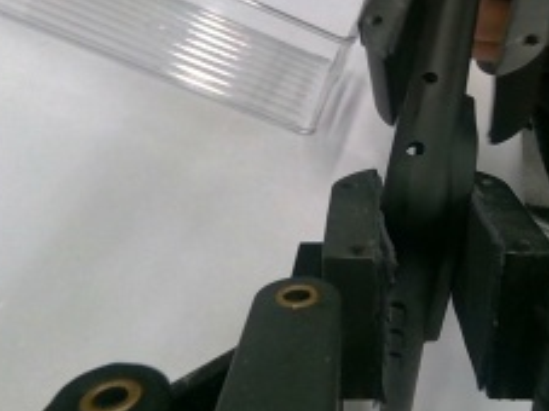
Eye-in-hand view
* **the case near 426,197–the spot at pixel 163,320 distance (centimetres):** 17
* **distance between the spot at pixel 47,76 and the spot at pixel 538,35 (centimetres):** 28
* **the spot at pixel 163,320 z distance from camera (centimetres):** 24
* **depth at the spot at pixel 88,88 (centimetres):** 32
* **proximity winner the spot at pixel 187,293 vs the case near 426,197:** case near 426,197
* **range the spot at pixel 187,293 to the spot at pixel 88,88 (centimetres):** 14
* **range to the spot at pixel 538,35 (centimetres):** 11
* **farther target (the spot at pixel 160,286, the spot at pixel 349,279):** spot at pixel 160,286
